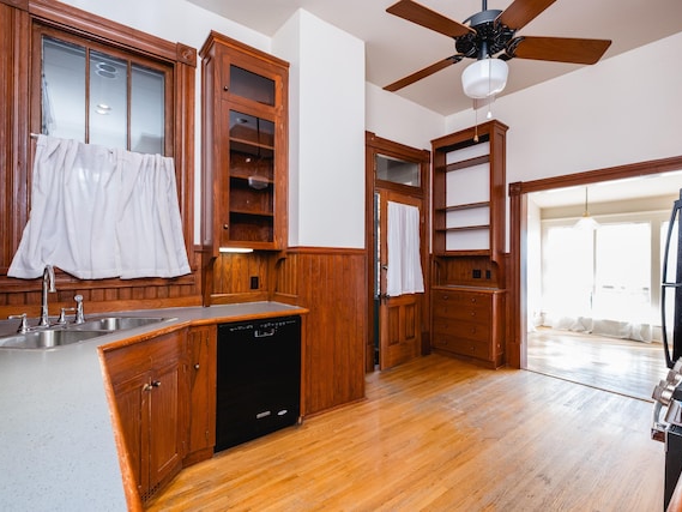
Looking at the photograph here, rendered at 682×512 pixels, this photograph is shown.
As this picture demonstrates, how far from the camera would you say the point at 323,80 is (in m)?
2.93

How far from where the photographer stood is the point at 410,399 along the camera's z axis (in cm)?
312

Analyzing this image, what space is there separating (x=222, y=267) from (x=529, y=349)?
4.34 metres

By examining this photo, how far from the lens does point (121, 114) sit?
2588 millimetres

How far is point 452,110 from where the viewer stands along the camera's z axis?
4675mm

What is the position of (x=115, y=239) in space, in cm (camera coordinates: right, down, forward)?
(-153, -11, 246)

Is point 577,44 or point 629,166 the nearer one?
point 577,44

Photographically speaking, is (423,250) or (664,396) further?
(423,250)

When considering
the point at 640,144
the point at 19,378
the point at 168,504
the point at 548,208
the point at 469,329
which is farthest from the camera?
the point at 548,208

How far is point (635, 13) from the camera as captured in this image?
2738mm

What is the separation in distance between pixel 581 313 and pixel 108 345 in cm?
710

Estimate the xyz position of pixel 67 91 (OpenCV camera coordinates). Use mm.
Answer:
(-1808, -1089, 2403)

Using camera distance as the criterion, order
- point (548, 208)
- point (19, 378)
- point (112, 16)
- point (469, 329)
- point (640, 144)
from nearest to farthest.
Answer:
point (19, 378) → point (112, 16) → point (640, 144) → point (469, 329) → point (548, 208)

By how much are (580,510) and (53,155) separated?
11.8ft

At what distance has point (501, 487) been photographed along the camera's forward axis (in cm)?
193

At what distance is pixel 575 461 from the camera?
7.11ft

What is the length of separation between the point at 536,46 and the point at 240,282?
2.66 meters

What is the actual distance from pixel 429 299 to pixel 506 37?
319 cm

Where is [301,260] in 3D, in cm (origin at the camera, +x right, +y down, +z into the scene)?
(-31, 4, 279)

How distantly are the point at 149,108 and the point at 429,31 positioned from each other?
238cm

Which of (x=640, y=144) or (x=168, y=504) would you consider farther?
(x=640, y=144)

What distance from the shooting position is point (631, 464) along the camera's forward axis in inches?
83.5

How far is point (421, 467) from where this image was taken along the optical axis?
2131 mm
